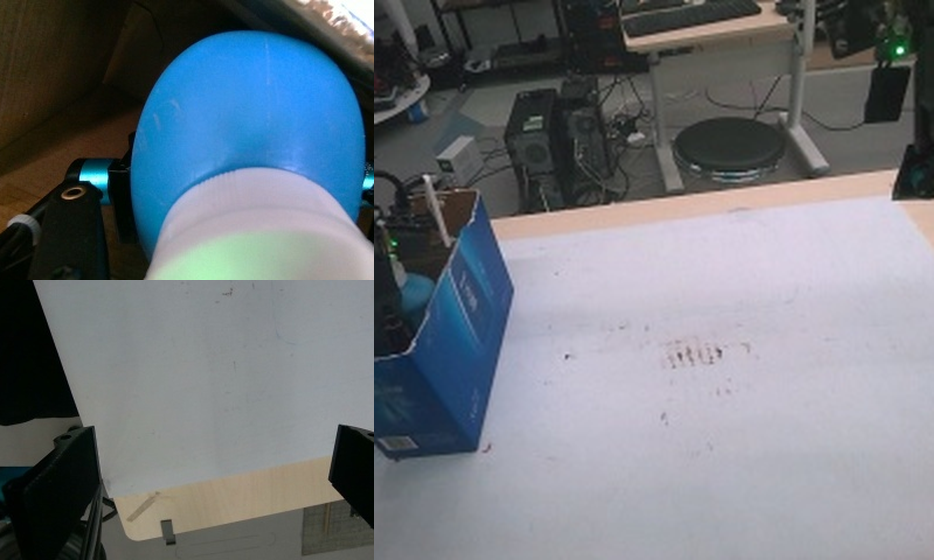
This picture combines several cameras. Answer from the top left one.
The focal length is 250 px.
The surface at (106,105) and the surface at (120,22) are 0.063 m apart.
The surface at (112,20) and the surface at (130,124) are 0.070 m apart.
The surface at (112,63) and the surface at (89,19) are 0.076 m apart.
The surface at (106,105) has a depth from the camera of 0.184 m.
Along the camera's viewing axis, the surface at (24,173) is 0.102 m out.
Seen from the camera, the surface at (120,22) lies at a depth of 0.189 m.
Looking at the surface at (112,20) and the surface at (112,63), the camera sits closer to the surface at (112,20).
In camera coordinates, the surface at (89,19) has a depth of 0.135 m.
